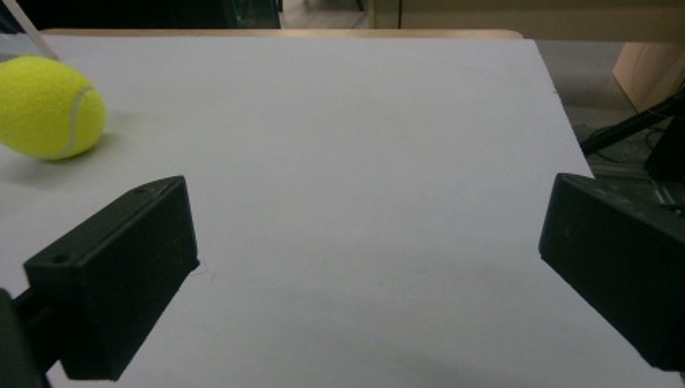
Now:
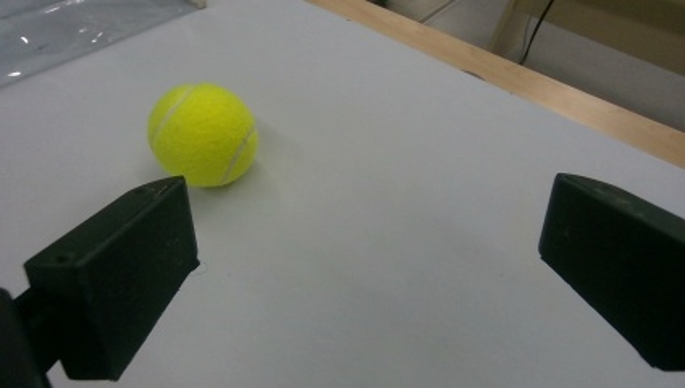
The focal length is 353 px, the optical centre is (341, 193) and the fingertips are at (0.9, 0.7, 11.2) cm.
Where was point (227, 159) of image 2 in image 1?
[68, 124]
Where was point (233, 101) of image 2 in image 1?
[62, 67]
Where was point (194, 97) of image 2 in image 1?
[16, 67]
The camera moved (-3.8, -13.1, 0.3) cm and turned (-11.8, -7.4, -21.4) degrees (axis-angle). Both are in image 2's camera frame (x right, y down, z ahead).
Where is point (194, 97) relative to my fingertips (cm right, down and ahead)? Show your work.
Match in image 1: (16, 67)
Lens distortion: small
With the camera's turn undone = (16, 67) rotated by (11.8, 7.4, 21.4) degrees = (136, -114)
Disparity in y = -114 − 97 = -211 px
Pixels from centre = -114 − 193 = -307 px
Depth = (focal length × move down − pixels from centre × move ahead) ÷ disparity = (353 × (-13.1) − (-307) × 0.3) ÷ (-211) = (-4624.3 − (-92.1)) ÷ (-211) = -4532.2 ÷ (-211) = 21.5 cm
Right of the camera = (x − centre x) × depth ÷ focal length = (194 − 341) × 21.5 ÷ 353 = -9.0 cm
Down from the camera = (y − centre y) × depth ÷ focal length = (97 − 193) × 21.5 ÷ 353 = -5.8 cm
Offset = (right, down, depth) − fingertips = (-9.0, -5.8, 21.5) − (0.9, 0.7, 11.2) = (-9.9, -6.5, 10.3) cm
Between the fingers? no
